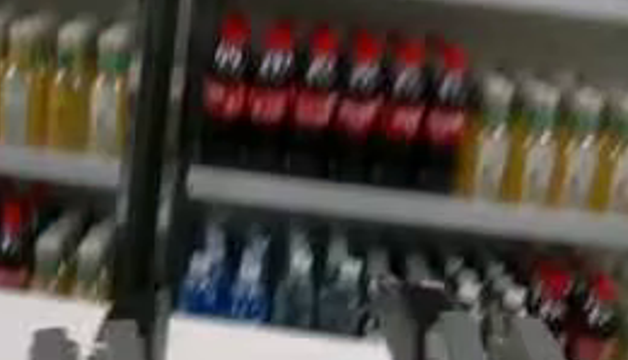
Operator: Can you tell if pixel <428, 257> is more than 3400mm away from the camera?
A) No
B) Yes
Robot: A
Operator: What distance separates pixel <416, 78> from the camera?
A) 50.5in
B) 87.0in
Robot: A
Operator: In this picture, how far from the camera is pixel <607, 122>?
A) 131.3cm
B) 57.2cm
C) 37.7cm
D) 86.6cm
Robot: A
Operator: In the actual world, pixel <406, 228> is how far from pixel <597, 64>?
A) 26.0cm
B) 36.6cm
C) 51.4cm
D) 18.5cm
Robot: C
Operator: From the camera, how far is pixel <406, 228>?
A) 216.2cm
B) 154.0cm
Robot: B
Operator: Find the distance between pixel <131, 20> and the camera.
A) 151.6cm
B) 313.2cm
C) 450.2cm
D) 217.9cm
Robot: A
